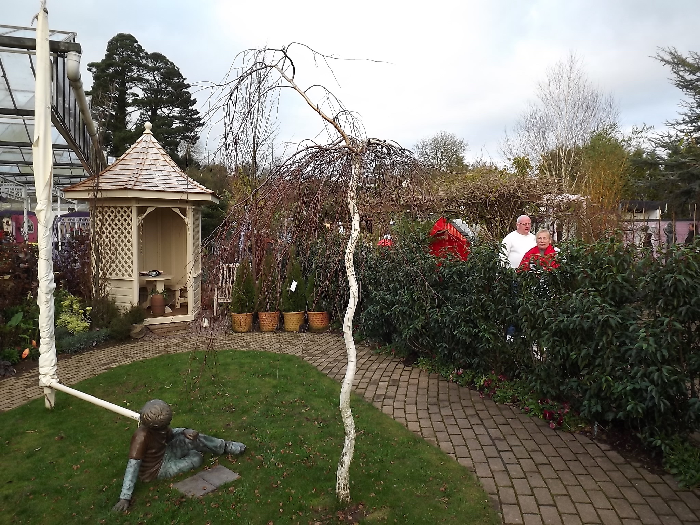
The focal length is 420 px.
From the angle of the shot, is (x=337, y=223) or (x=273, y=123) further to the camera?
(x=273, y=123)

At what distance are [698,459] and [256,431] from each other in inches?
145

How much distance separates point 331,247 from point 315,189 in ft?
1.53

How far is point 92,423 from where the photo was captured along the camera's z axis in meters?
4.32

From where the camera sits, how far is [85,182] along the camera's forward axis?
843 cm

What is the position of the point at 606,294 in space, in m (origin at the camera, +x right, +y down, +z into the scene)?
(2.27, 0.28, 3.67)

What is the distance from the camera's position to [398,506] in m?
2.94

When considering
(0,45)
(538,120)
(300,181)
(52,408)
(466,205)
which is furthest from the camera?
(538,120)

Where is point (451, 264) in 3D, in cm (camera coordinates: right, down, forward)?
(131, 2, 533)

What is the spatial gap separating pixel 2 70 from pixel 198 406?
20.9ft

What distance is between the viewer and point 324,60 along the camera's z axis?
8.55 ft

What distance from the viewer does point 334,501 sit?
117 inches

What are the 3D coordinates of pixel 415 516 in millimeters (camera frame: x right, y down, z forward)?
(445, 1736, 2842)

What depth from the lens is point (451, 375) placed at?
5.34 metres

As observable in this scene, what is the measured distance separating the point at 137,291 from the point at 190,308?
1.10m

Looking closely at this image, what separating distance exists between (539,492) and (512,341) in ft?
6.02

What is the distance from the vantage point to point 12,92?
23.0ft

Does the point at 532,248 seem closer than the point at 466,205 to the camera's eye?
Yes

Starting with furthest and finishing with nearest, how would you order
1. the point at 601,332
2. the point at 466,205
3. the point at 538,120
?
the point at 538,120
the point at 466,205
the point at 601,332

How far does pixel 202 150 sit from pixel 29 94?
6.64 meters

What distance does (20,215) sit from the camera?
74.2 ft

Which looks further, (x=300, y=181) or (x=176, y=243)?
(x=176, y=243)

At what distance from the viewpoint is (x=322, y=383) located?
5461 mm
